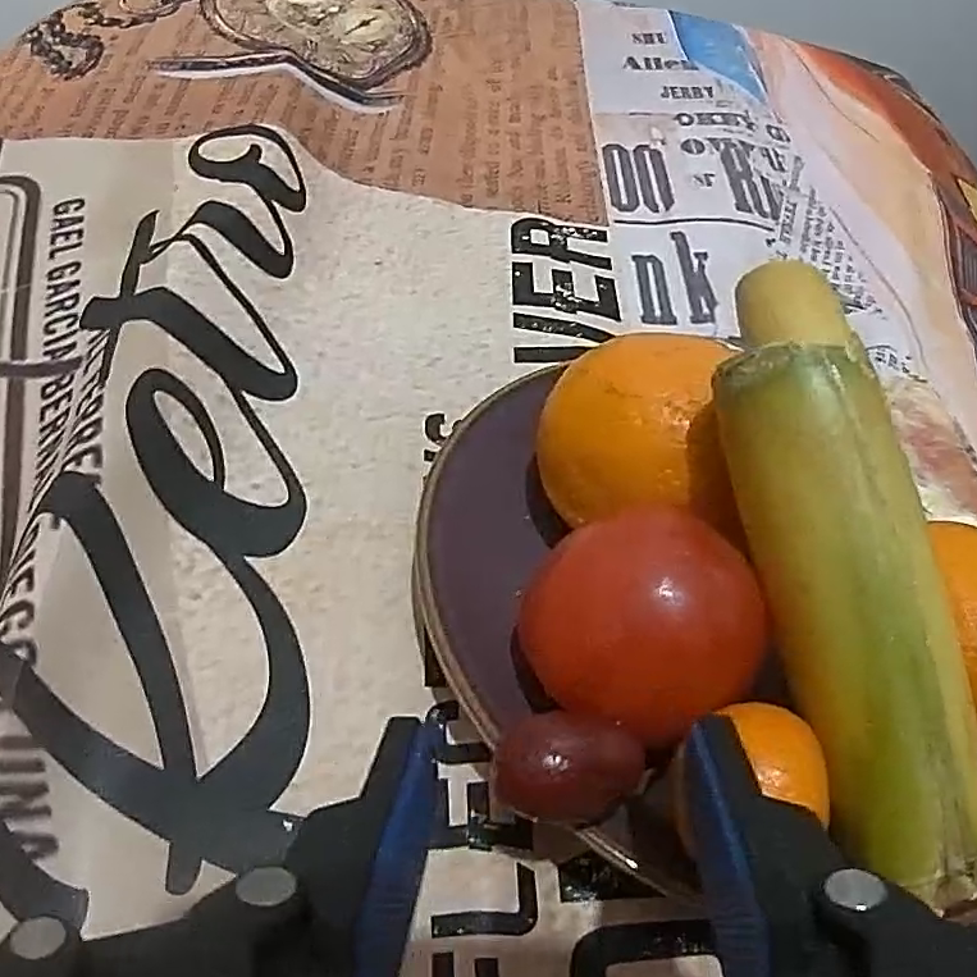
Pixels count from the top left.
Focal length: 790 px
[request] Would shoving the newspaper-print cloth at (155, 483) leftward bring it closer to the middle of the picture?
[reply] no
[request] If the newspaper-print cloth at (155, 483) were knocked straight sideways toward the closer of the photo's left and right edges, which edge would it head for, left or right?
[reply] left
